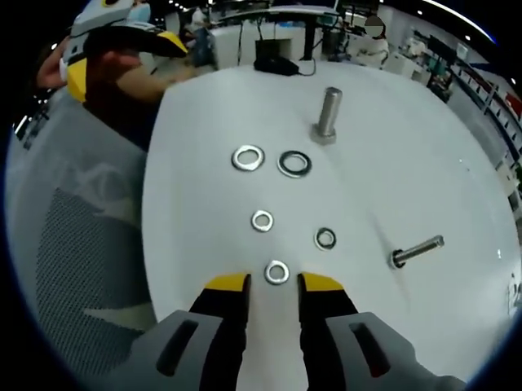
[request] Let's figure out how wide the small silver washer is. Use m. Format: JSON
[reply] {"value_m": 0.020}
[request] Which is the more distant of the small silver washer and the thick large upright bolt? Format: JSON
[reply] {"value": "thick large upright bolt"}
